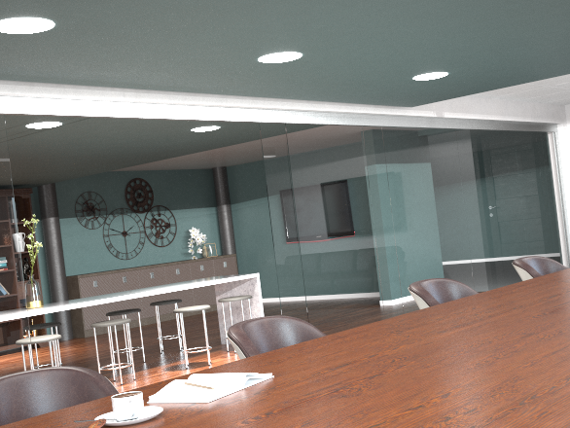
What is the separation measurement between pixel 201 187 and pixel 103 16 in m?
10.3

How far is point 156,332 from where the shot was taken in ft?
36.1

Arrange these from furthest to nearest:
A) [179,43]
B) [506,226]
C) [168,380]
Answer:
[506,226], [179,43], [168,380]

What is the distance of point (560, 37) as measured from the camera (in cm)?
509

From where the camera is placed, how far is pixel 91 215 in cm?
1220

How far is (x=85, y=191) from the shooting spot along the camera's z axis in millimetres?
12153

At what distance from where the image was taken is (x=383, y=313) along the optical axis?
23.5 feet

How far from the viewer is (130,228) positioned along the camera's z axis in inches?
498

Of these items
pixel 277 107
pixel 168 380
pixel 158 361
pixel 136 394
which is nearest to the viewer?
pixel 136 394

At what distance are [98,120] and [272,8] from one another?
9.56 feet

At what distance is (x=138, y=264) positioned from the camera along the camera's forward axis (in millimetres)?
12716

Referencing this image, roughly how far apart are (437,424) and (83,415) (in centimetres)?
89

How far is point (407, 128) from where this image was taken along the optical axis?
7721 millimetres

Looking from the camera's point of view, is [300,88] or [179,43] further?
[300,88]

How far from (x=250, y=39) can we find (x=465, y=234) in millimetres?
4606

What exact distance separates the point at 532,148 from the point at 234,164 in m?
5.48

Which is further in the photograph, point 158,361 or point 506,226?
point 506,226

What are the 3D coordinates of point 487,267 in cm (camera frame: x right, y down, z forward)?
(204, 53, 860)

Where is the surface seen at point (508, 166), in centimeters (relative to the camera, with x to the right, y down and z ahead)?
(240, -51, 916)

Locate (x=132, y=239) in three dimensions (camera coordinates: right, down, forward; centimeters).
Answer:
(-221, 38, 1269)

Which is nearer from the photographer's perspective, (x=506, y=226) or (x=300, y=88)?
(x=300, y=88)

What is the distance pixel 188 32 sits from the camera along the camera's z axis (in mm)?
4004

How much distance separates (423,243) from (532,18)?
137 inches
